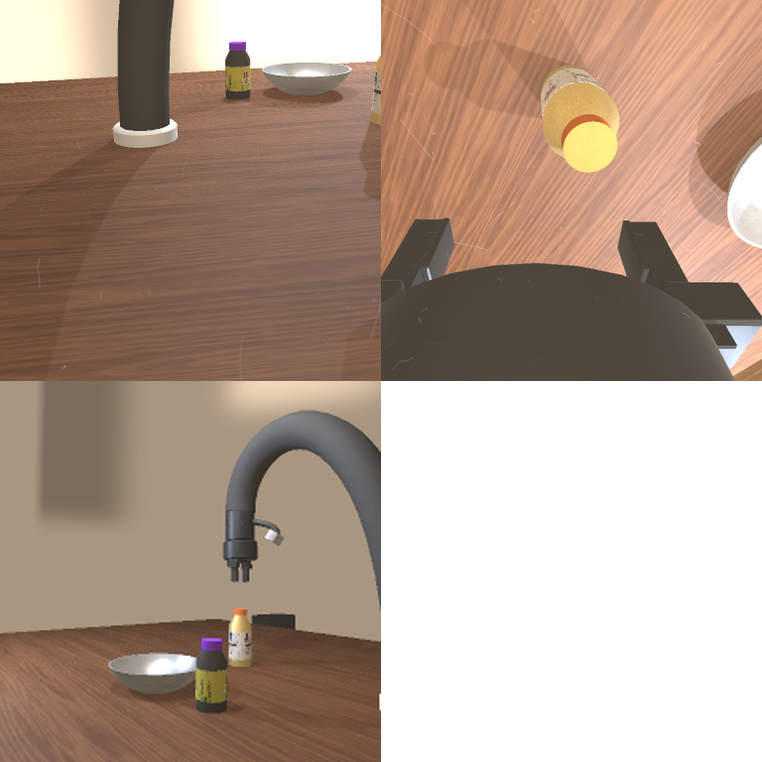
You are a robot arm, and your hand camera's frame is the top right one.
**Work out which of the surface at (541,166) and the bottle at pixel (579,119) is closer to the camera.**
the bottle at pixel (579,119)

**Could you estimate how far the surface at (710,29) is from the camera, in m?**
0.252 m

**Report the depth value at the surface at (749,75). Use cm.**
27.6 cm

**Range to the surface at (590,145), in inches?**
6.3 in

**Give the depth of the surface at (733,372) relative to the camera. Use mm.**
560 mm

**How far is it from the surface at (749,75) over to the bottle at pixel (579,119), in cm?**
20.3 cm

